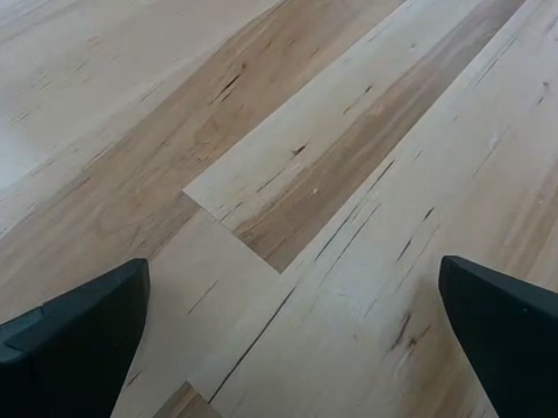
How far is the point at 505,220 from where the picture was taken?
0.439ft

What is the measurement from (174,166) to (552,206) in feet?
0.445

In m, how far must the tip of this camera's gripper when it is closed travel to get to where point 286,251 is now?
0.013

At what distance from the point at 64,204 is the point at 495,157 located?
0.517ft

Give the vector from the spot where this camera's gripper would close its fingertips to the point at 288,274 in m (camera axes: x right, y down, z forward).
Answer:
(-0.002, 0.000, 0.008)

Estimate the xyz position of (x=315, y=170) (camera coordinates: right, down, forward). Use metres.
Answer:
(0.013, -0.014, 0.138)

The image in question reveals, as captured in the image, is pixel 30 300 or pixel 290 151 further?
pixel 290 151

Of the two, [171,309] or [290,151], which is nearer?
[171,309]

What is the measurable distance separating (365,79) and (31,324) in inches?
5.80

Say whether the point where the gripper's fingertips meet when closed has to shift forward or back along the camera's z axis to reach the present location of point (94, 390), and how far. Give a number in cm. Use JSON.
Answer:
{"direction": "back", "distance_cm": 3.4}

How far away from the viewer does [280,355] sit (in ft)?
0.348

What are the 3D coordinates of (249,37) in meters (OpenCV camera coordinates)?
(-0.014, -0.077, 0.170)

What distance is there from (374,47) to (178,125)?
9.6 cm

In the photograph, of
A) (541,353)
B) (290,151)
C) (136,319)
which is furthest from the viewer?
(290,151)

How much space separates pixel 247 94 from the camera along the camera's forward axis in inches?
6.02

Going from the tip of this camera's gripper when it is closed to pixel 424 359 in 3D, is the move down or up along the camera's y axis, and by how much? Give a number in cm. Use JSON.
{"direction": "down", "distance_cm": 2.3}

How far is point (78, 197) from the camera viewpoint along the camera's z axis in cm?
12.4

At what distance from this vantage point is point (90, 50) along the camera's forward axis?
0.158 meters

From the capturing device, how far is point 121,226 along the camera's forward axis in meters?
0.121

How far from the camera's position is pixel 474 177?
0.465 feet

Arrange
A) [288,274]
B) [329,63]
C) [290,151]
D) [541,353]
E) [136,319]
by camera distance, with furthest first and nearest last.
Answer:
[329,63] → [290,151] → [288,274] → [136,319] → [541,353]

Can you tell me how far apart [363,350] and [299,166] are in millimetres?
65

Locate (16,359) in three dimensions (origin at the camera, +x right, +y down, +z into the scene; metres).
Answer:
(-0.040, 0.023, 0.055)

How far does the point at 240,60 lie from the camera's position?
162 millimetres

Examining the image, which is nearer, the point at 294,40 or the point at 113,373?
the point at 113,373

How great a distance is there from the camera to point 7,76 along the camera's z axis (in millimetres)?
148

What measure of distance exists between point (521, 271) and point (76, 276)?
0.141 meters
